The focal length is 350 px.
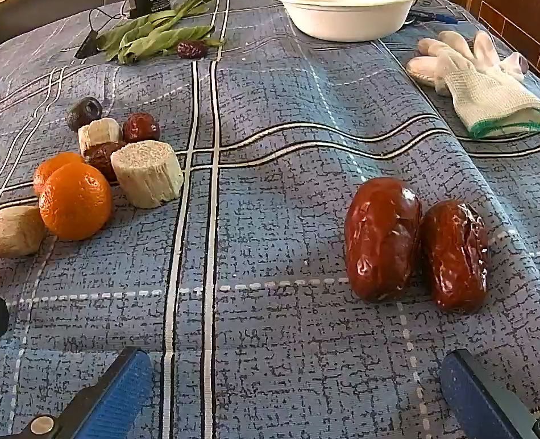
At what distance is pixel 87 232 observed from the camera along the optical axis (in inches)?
5.75

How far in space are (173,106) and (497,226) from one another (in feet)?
0.673

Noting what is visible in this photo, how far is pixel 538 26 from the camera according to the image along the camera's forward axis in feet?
1.525

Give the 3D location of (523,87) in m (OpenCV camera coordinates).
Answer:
(0.166, -0.094, 0.177)

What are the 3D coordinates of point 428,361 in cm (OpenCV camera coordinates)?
(5.4, 4.8, 10.4)

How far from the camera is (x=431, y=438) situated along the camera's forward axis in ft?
0.283

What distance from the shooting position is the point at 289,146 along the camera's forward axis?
6.86 inches

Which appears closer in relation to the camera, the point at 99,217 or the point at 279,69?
the point at 99,217

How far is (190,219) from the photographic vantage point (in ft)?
0.507

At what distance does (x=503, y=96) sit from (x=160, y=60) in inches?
10.82

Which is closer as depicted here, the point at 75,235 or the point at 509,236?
the point at 509,236

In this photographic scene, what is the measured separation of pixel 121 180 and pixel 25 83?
30.4 cm

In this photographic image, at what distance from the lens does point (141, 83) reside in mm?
238

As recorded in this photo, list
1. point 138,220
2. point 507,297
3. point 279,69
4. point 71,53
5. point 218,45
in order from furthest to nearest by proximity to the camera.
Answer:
point 71,53, point 218,45, point 279,69, point 138,220, point 507,297

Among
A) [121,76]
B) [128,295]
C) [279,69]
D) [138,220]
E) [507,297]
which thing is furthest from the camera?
[121,76]

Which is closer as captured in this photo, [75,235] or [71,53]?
[75,235]

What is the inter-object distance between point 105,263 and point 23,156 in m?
0.147

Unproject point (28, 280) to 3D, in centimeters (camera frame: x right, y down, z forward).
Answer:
(-11.8, 2.6, 13.8)

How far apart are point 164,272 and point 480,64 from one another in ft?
0.890

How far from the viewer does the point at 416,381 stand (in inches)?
3.94

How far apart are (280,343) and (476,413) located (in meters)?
0.068

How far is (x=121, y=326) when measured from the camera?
4.77 inches

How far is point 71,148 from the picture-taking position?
0.208m
